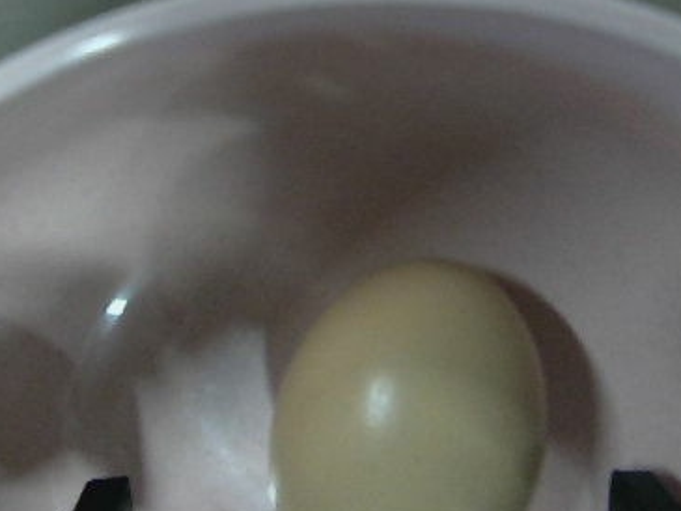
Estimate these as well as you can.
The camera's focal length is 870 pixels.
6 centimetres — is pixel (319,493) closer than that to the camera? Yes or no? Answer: No
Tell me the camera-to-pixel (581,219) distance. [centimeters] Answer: Approx. 15.1 centimetres
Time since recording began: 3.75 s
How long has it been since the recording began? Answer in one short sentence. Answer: It has been 3.75 s since the recording began.
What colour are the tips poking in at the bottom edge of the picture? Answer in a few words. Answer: Black
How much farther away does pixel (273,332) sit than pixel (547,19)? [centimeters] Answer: Approx. 2.2 centimetres
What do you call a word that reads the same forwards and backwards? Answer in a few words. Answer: A palindrome
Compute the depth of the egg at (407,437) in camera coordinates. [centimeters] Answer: Approx. 12.7 centimetres
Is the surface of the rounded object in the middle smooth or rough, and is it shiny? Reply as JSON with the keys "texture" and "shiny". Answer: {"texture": "smooth", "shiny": true}
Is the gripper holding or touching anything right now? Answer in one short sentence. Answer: No, the gripper doesn't appear to be holding or touching anything.
